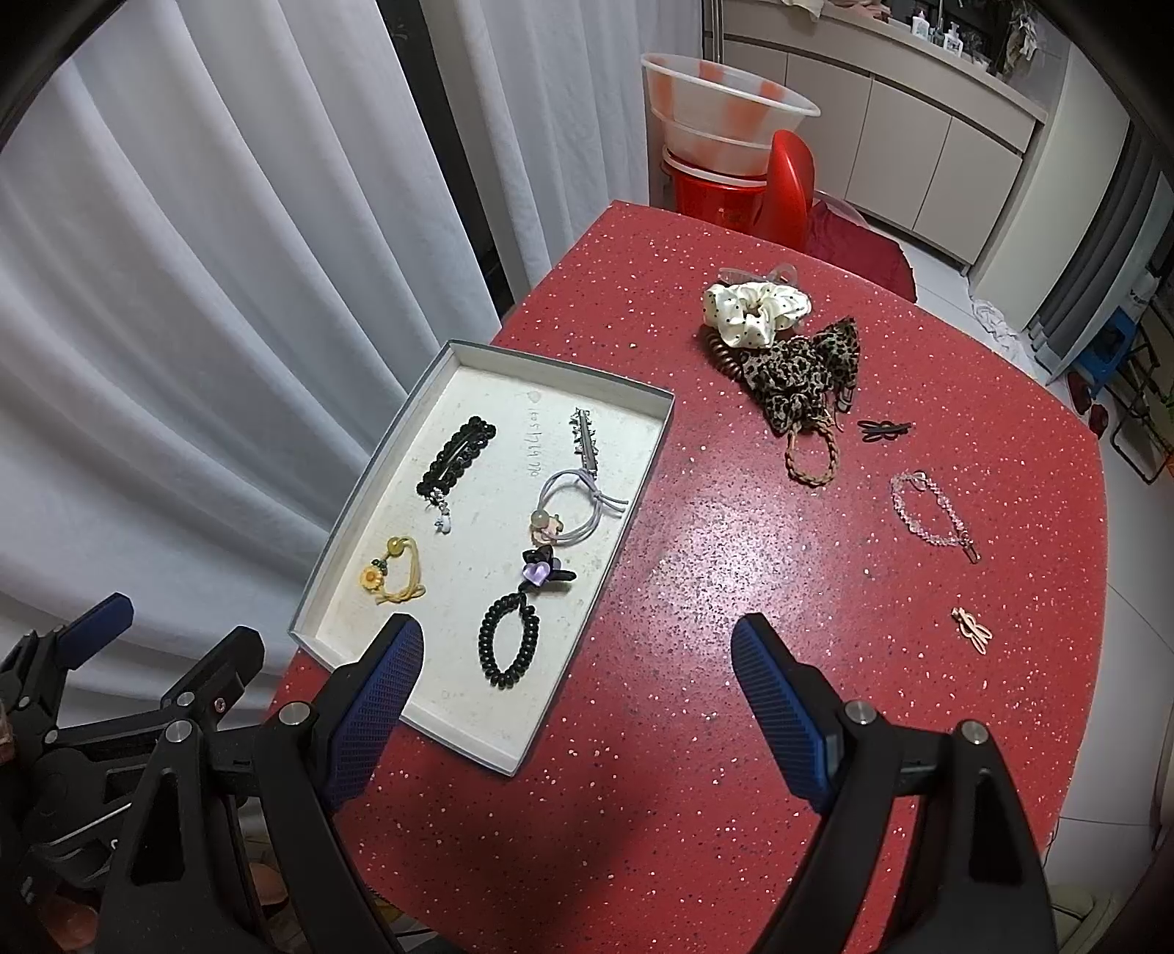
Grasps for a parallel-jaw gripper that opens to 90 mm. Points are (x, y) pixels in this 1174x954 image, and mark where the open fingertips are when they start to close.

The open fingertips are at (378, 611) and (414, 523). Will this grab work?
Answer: Yes

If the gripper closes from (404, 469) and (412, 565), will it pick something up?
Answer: No

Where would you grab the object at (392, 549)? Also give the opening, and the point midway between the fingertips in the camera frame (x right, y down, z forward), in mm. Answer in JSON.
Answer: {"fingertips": [[390, 522], [407, 624]], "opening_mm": 88, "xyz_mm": [-141, 56, 339]}

